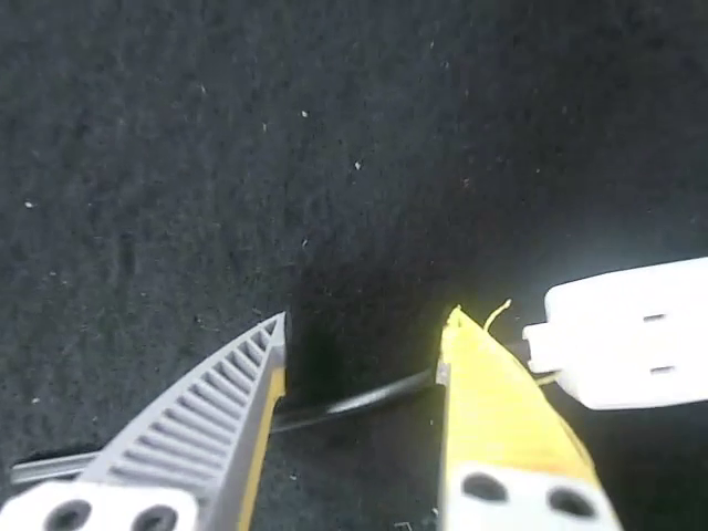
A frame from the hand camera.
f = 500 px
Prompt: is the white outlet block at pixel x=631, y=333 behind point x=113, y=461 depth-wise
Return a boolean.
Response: true

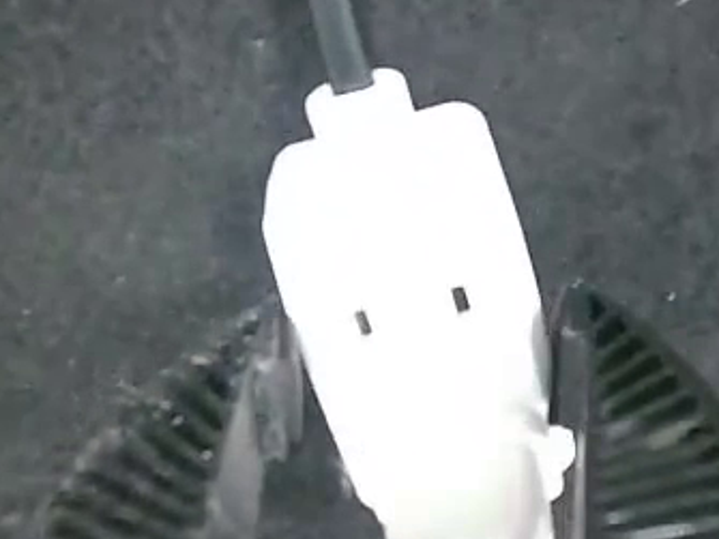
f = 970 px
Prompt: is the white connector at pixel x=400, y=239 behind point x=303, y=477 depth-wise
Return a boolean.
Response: false

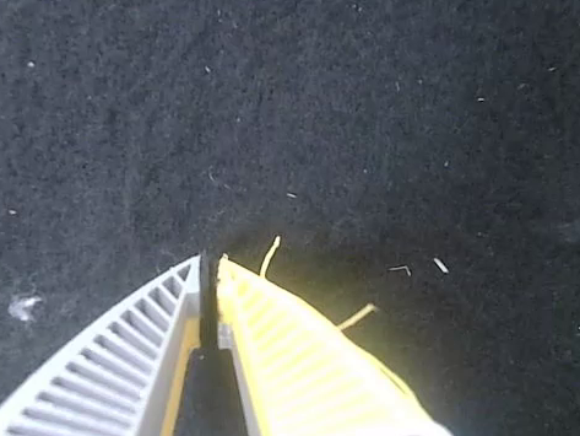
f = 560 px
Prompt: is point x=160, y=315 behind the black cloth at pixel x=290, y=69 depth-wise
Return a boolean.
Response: false

